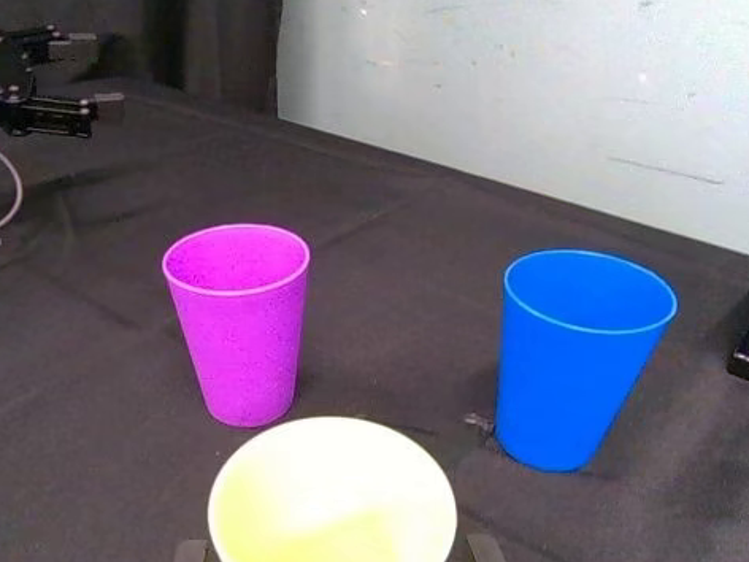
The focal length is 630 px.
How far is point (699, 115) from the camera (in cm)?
63.2
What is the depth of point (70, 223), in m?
0.495
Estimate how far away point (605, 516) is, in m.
0.256
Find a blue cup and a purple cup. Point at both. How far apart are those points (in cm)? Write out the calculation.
Blue cup: pixel (576, 356), depth ≈ 22.8 cm
Purple cup: pixel (238, 319), depth ≈ 25.4 cm
Offset across the image ≈ 12.7 cm
Depth offset = 25.4 - 22.8 = 2.6 cm
Distance = sqrt(offset across the image^2 + depth offset^2) = sqrt(12.7^2 + 2.6^2) = 13.0 cm
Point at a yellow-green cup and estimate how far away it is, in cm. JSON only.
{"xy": [335, 546], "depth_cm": 20.0}
